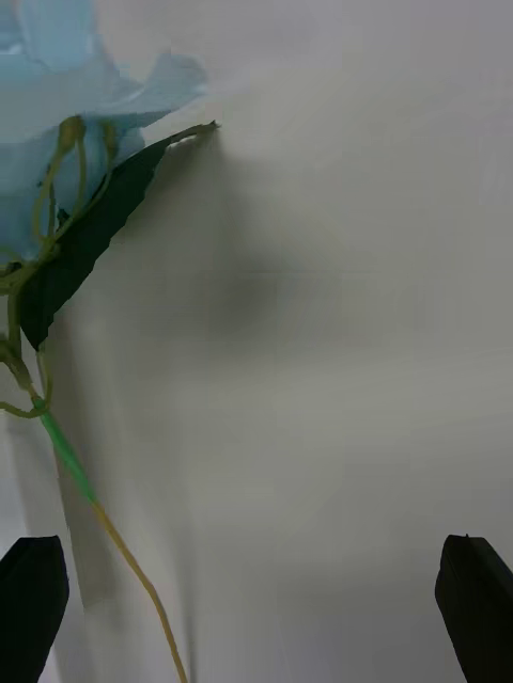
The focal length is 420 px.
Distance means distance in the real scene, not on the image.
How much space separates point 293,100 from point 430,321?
0.110 meters

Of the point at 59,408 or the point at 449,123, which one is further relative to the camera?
the point at 59,408

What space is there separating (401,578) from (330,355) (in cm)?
10.7

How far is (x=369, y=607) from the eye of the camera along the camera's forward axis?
0.627 ft

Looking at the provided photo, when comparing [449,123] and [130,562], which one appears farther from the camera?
[130,562]

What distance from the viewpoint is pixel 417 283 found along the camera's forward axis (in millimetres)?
176

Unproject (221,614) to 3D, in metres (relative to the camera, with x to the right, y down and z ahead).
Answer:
(-0.016, 0.131, 0.199)

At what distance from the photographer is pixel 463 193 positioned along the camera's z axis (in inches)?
6.75

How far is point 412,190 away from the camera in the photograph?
0.173 metres

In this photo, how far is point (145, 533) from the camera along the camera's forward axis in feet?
0.653

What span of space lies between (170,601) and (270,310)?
14.9 cm

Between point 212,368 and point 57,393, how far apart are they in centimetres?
7.6

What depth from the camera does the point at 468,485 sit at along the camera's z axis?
0.182 m

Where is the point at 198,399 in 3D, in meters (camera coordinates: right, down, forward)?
(-0.025, 0.026, 0.191)

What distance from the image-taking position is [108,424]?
7.72 inches

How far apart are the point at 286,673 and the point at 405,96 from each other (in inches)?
10.47

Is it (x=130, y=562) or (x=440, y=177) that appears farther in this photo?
(x=130, y=562)

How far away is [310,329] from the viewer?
183mm

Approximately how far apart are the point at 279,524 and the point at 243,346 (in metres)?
0.084

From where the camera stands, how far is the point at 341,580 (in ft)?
0.627

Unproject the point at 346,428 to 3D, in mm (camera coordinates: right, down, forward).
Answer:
(41, 38, 185)
